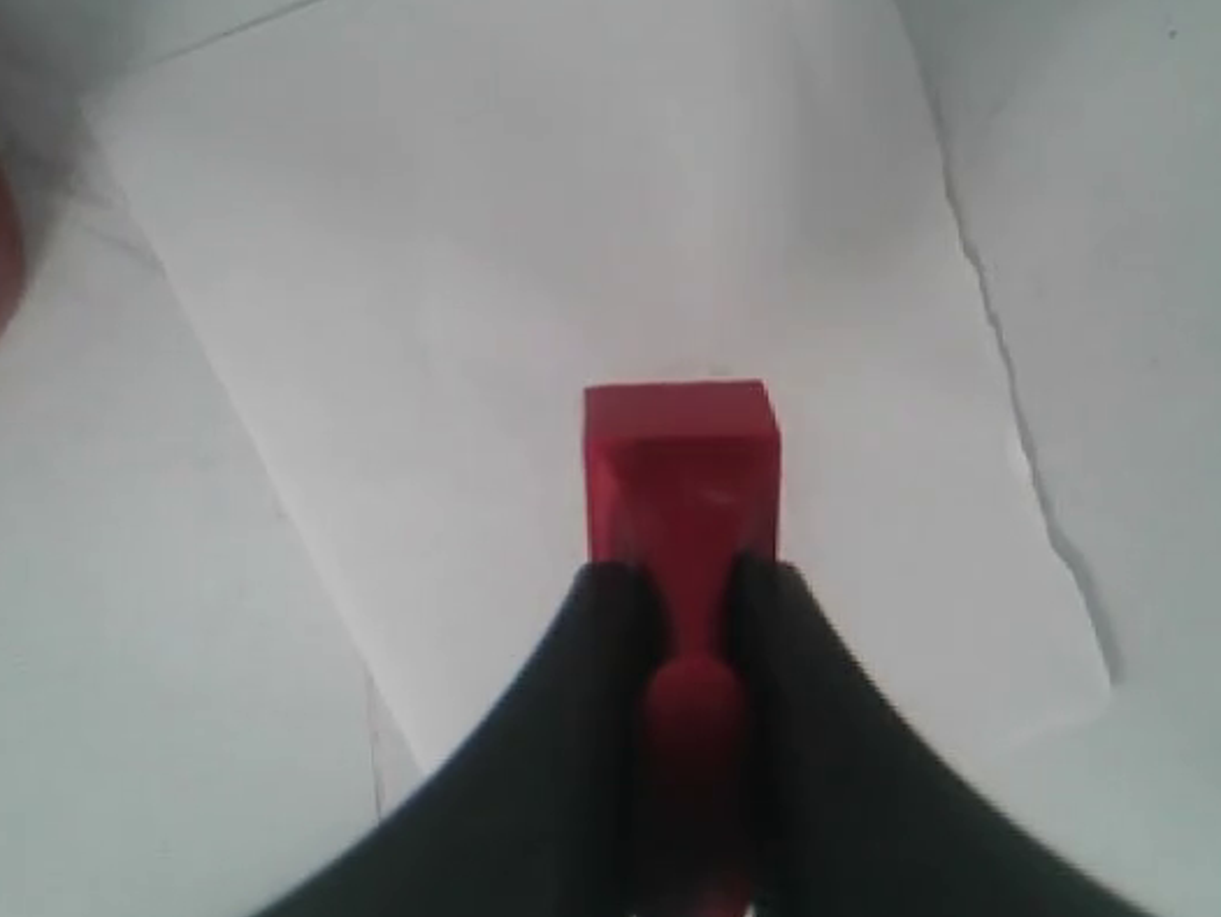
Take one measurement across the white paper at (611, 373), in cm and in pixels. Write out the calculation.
Real size ≈ 10.4 cm
Opposite edges: (276, 480), (964, 262)
Size in pixels = √((964 − 276)² + (480 − 262)²) = 722 px
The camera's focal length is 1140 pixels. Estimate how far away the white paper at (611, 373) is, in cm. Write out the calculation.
Depth = focal length × real size ÷ size in pixels = 1140 × 10.4 ÷ 722 = 16.4 cm
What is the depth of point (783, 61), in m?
0.158
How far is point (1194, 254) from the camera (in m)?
0.171
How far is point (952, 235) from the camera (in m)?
0.166
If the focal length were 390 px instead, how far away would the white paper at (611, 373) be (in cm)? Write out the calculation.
Depth = focal length × real size ÷ size in pixels = 390 × 10.4 ÷ 722 = 5.6 cm
